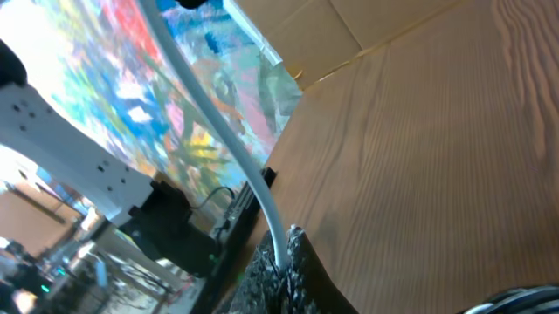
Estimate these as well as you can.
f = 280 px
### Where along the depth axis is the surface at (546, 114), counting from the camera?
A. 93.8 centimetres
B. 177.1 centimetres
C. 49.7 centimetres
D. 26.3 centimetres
D

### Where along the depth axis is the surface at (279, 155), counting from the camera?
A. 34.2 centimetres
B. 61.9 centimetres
B

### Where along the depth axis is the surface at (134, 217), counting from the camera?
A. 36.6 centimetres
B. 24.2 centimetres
A

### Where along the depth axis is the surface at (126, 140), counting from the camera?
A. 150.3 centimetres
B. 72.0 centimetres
A

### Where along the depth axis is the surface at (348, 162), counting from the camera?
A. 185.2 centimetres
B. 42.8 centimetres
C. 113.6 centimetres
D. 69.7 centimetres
B

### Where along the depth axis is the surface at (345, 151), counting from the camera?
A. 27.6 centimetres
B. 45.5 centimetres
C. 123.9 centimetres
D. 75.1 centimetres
B

